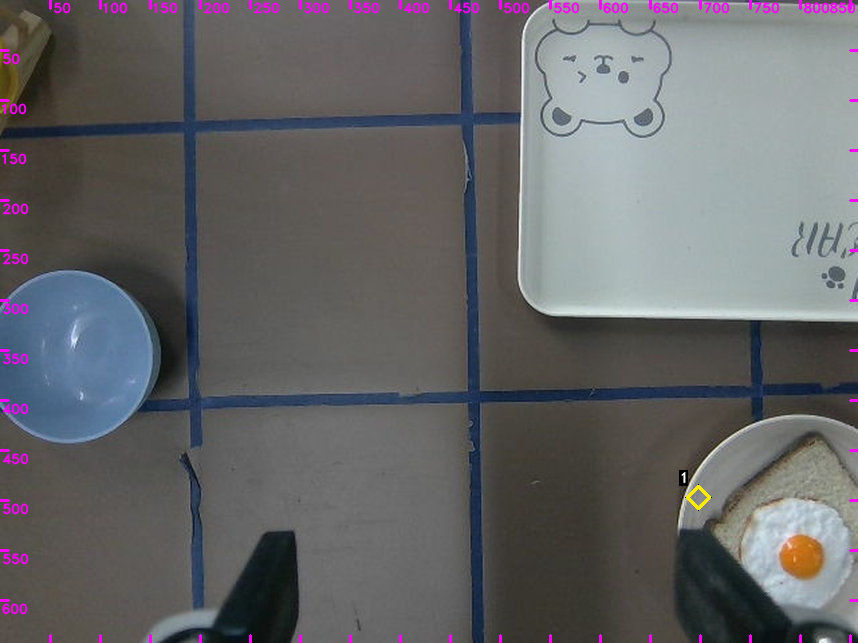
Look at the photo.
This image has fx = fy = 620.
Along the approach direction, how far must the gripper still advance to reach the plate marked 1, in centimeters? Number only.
34.4
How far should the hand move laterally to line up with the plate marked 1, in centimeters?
right 20.4
